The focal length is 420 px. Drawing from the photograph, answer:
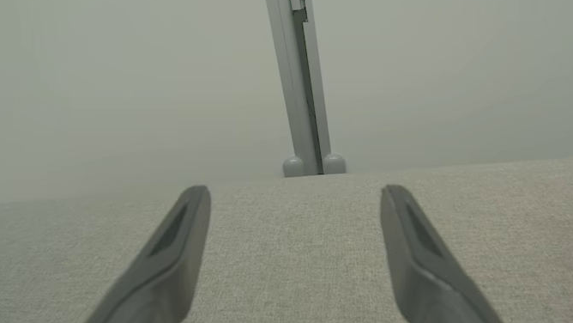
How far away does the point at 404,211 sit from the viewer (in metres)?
0.092

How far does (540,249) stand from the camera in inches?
10.32

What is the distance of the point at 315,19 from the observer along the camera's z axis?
651 millimetres

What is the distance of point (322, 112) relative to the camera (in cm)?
71.9

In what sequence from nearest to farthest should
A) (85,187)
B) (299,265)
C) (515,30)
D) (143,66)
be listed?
(299,265)
(515,30)
(143,66)
(85,187)

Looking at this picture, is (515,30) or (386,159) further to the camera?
(386,159)

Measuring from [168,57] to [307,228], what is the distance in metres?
0.499

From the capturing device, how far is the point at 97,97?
770mm

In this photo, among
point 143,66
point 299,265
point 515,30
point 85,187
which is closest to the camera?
point 299,265

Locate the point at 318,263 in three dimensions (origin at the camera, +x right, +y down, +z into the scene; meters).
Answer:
(0.021, 0.068, 0.284)

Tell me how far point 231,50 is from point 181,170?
0.259m

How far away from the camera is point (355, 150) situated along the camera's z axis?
29.18 inches

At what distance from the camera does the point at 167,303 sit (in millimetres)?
79

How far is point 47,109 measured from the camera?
0.798 m

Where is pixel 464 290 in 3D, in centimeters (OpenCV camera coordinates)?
(3.1, 2.3, 7.4)

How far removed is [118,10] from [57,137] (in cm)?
29.7

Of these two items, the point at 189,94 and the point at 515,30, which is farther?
the point at 189,94

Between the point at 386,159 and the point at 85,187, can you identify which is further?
the point at 85,187

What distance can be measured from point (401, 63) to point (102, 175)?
1.997 ft

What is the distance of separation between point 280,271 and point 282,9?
1.592 feet

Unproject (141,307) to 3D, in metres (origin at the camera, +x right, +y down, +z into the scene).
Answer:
(-0.025, 0.025, 0.072)

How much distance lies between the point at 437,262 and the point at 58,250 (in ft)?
1.198

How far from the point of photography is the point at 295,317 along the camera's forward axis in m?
0.242
